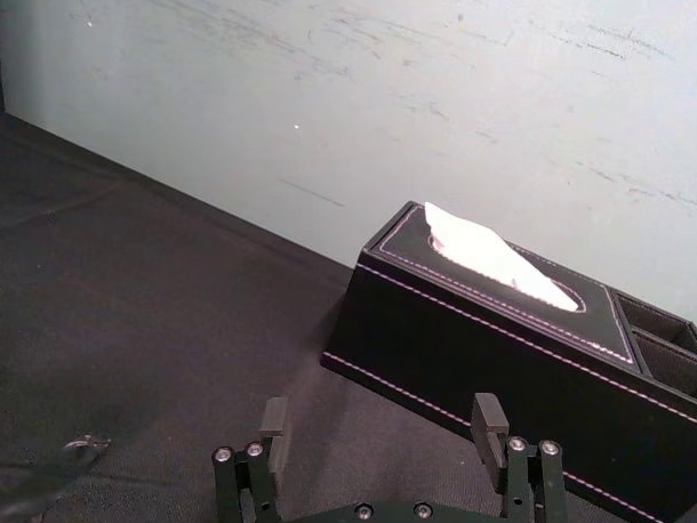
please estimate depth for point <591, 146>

approximately 55 cm

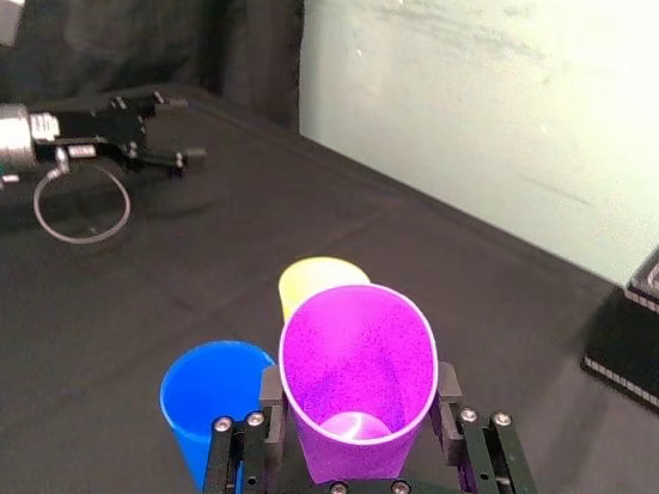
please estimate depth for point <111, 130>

approximately 44 cm

